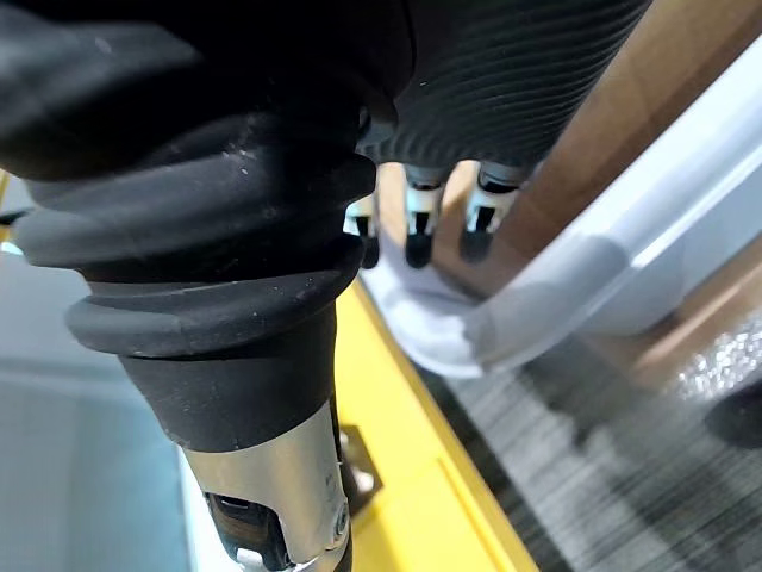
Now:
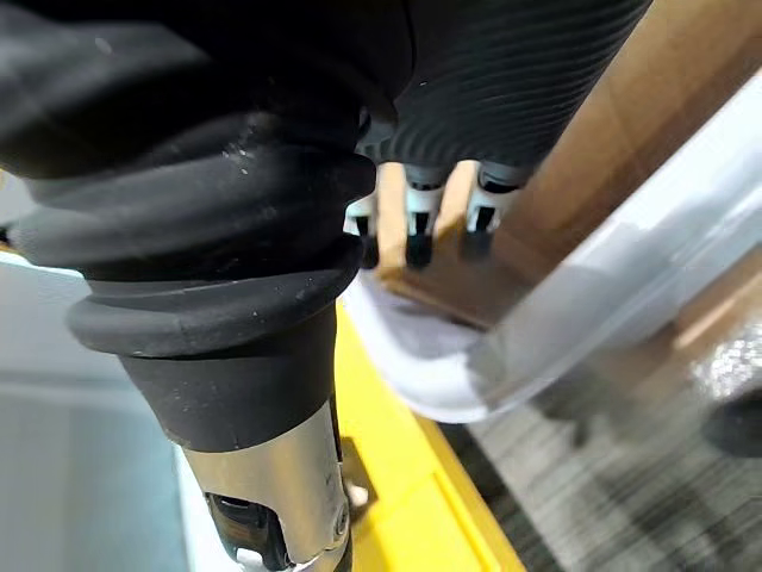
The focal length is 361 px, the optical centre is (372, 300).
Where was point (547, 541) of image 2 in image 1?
[550, 533]
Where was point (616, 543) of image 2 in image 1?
[620, 535]
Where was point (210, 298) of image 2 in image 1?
on the gripper
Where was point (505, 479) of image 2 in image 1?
[507, 471]
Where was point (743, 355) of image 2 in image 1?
[747, 347]
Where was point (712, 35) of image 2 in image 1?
[725, 4]
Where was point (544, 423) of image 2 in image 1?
[548, 415]
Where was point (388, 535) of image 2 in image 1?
[392, 522]
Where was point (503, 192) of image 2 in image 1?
on the gripper
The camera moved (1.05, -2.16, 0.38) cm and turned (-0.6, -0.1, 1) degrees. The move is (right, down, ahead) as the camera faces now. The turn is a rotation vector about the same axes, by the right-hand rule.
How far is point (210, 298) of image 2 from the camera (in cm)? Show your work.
Same point in image 1: it moves with the camera, so can't triangulate
Depth by eye ≈ 6.8 cm
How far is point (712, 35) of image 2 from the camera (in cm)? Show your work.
Same point in image 1: (725, 4)
Lens distortion: too large to triangulate
Depth by eye ≈ 13.3 cm
